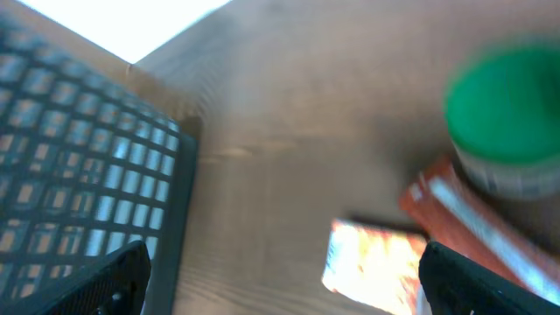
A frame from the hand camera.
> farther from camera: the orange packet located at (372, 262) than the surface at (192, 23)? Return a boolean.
False
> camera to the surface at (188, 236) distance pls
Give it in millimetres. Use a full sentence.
The surface at (188, 236) has a depth from the camera of 390 mm.
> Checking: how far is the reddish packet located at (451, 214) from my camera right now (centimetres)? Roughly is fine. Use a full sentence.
The reddish packet located at (451, 214) lies at roughly 20 cm from the camera.
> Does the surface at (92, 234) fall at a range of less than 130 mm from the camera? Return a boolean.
False
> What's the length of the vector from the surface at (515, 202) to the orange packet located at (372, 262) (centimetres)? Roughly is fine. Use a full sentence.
The segment joining the surface at (515, 202) and the orange packet located at (372, 262) has a length of 11 cm.
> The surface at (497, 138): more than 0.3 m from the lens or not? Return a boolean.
False
